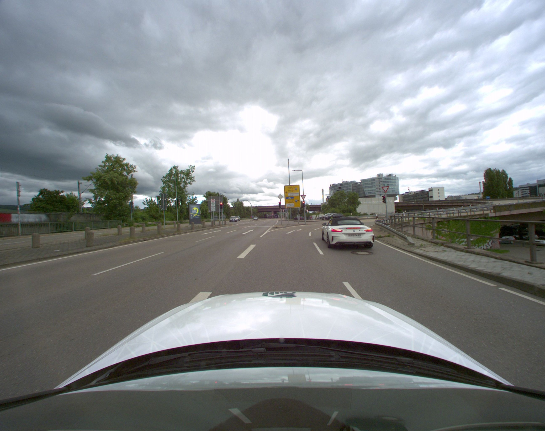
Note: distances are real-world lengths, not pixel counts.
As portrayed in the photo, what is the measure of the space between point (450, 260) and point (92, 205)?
122 feet

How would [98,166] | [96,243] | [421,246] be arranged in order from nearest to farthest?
1. [421,246]
2. [96,243]
3. [98,166]

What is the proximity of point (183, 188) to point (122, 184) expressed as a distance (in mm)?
17769

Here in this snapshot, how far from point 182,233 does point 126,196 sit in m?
20.3

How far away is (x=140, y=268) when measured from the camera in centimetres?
584

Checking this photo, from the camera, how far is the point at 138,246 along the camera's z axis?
10.1m

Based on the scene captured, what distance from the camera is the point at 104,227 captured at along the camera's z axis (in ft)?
87.7

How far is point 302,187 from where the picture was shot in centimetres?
4563

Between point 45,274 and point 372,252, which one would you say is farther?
point 372,252

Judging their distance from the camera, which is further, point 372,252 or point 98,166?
point 98,166

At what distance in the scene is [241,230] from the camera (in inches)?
780

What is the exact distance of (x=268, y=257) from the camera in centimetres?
701

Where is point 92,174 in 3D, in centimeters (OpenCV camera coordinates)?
(-2456, -518, 2724)

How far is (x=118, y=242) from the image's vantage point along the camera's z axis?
1103 cm

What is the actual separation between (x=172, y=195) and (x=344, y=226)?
1765 inches

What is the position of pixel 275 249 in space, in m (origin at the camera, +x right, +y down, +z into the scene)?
(-0.04, 1.48, 8.72)

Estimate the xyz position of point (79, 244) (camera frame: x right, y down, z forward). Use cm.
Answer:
(-1014, 154, 1050)

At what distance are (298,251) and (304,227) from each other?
49.6 feet

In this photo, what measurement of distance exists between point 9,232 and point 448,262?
122 ft

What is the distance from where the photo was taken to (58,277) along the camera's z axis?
5157 millimetres

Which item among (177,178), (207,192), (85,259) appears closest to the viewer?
(85,259)

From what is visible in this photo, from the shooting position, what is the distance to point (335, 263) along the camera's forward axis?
20.7 ft

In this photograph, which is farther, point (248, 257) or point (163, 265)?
point (248, 257)
